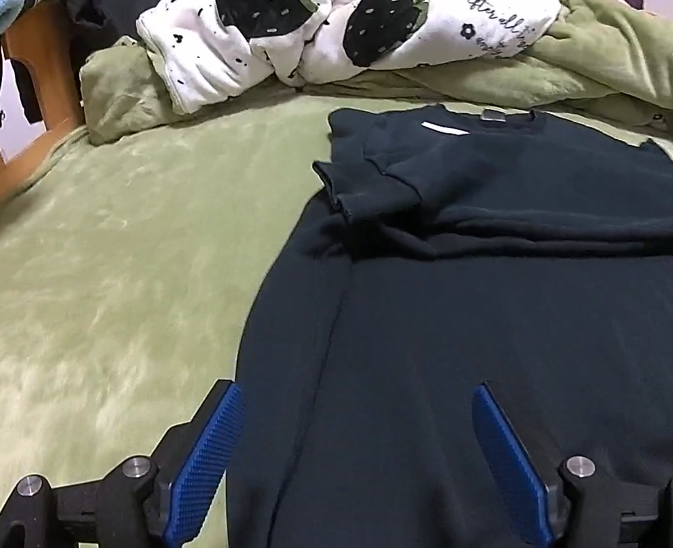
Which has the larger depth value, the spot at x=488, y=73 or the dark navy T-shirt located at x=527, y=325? the spot at x=488, y=73
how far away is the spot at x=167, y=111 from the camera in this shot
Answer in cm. 60.0 cm
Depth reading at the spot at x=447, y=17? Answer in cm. 50.5 cm
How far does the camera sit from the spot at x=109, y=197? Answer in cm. 44.2 cm
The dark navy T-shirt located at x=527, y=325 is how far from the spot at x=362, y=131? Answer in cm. 29.9 cm
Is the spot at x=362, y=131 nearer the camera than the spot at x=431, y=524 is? no
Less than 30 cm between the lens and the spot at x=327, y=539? yes
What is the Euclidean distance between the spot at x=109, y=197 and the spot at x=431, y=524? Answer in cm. 48.7 cm
